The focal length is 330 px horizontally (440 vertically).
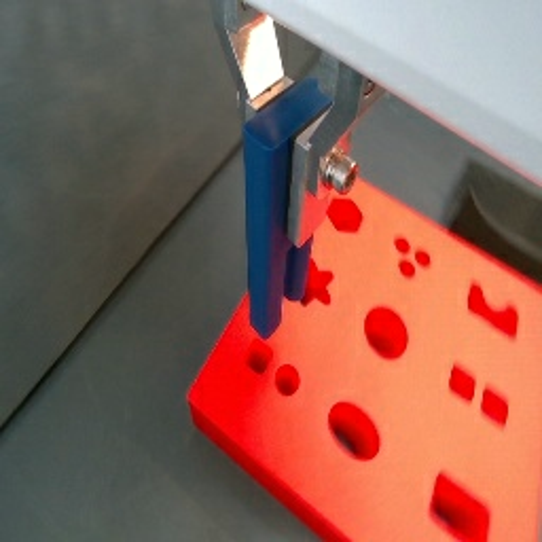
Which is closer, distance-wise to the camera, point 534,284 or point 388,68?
point 388,68

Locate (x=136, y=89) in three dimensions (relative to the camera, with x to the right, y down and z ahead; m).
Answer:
(-0.126, -0.136, 0.325)

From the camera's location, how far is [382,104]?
0.487 m

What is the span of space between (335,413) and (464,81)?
0.216m

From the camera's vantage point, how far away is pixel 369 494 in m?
0.213

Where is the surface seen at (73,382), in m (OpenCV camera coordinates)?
(-0.163, 0.069, 0.279)

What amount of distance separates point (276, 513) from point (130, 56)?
1.096 feet

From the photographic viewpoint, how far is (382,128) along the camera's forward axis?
0.462 meters

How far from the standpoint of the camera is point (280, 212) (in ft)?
0.437

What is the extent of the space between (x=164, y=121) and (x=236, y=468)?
262mm

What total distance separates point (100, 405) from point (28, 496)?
6.4 cm

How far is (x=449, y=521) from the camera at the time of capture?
0.792 ft

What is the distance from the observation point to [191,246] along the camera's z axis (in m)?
0.350

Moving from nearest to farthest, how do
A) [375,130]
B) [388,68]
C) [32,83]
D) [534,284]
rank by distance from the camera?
[388,68] → [32,83] → [534,284] → [375,130]

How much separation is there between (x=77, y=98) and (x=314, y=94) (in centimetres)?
25.3

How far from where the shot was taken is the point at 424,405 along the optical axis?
9.52 inches

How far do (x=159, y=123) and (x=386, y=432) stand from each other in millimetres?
300

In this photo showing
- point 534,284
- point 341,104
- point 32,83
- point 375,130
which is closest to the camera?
point 341,104

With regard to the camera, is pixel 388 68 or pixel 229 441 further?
pixel 229 441

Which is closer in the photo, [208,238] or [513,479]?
[513,479]

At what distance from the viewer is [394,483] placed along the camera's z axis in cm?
21.7

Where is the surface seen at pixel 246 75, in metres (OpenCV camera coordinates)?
(-0.007, -0.055, 0.122)

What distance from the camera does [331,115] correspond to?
108 mm
